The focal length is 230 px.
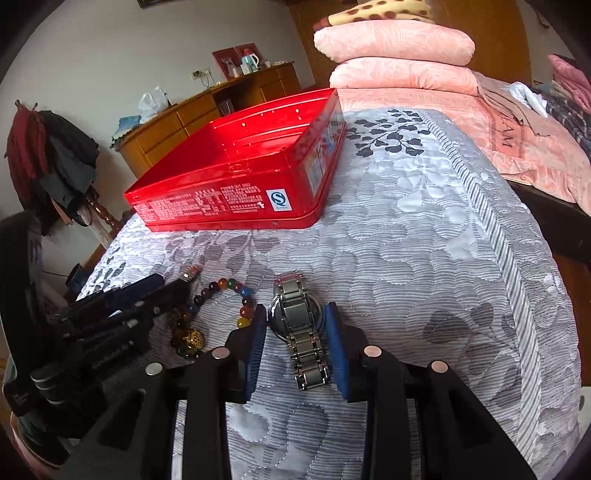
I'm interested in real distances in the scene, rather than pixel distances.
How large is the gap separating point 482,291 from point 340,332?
9.2 centimetres

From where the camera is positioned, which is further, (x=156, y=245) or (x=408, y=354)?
(x=156, y=245)

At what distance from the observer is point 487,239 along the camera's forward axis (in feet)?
0.385

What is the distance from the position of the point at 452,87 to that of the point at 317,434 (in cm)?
99.9

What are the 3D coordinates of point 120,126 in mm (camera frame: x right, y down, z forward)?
(-1360, -975, 1169)

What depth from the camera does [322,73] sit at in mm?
3038

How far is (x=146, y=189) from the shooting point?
197 mm

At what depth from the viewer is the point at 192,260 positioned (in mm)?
196

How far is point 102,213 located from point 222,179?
1603 mm

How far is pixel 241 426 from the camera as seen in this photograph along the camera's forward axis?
0.296 ft

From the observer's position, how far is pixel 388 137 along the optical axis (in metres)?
0.252

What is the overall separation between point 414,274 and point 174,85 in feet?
8.018

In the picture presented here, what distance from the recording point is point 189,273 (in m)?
0.177

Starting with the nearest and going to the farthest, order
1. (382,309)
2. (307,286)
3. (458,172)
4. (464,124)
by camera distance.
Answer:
(382,309) < (307,286) < (458,172) < (464,124)

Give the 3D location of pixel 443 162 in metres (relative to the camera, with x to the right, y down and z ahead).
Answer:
(0.154, -0.093, 0.187)

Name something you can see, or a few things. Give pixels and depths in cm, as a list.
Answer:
- metal watch [299,325]: 11.0 cm

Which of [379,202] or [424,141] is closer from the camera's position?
[379,202]

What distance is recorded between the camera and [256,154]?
33.0cm
